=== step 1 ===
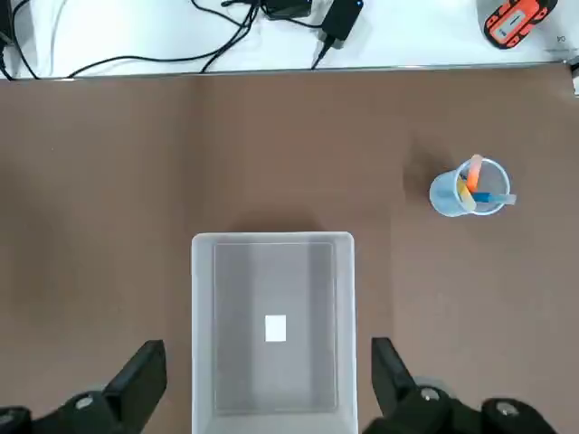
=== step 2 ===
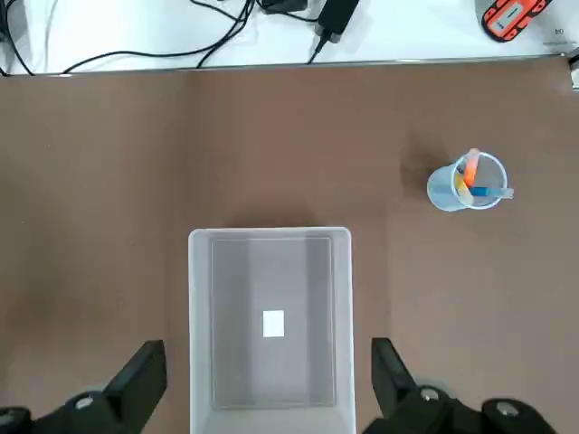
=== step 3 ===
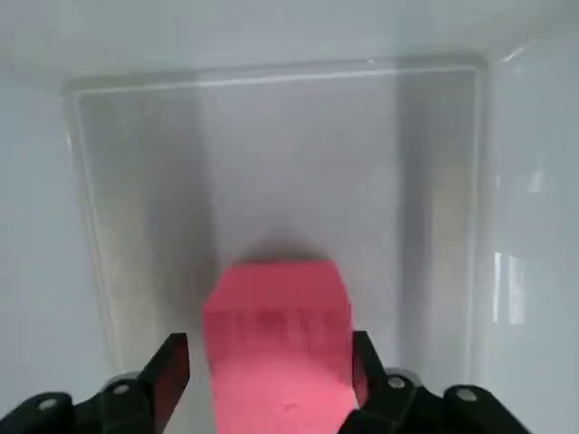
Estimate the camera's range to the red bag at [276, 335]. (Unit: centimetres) 13
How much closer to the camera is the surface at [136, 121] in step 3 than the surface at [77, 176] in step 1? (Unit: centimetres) 43
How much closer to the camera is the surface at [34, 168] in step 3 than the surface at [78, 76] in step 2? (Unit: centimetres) 46
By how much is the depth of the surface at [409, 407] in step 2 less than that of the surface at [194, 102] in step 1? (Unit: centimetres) 54
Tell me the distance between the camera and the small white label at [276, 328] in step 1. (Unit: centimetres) 60
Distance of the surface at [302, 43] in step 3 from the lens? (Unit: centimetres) 15
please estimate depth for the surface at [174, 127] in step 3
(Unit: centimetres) 18
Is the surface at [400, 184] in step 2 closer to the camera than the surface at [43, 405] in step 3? No
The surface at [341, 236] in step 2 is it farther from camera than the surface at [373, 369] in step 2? Yes
